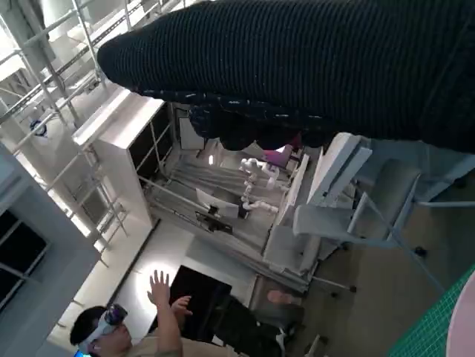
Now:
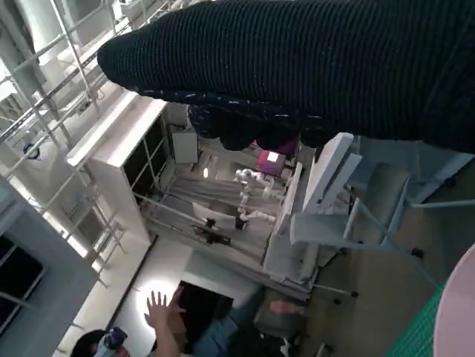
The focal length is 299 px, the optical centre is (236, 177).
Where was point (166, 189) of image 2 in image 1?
[171, 174]
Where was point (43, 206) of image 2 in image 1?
[48, 184]
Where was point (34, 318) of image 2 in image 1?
[36, 293]
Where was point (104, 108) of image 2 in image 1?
[112, 90]
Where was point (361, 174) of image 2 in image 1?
[370, 169]
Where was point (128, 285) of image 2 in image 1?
[129, 267]
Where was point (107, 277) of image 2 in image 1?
[108, 257]
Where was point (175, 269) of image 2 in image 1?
[176, 254]
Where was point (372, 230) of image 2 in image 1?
[377, 226]
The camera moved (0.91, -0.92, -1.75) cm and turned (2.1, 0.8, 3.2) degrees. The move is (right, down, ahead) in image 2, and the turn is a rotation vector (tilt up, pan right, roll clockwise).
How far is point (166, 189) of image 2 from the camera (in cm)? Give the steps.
Same point in image 1: (171, 174)
Lens distortion: small
With the camera's turn undone = (171, 174) rotated by (-2.1, -0.8, -3.2) degrees = (167, 189)
Disparity in x = 167 - 166 = 1 px, too small to triangulate
Estimated depth ≈ 482.7 cm
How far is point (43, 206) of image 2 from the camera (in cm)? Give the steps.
Same point in image 1: (48, 184)
Lens distortion: small
With the camera's turn undone = (48, 184) rotated by (-2.1, -0.8, -3.2) degrees = (43, 206)
Disparity in x = 43 - 43 = 0 px, too small to triangulate
Estimated depth ≈ 279.3 cm
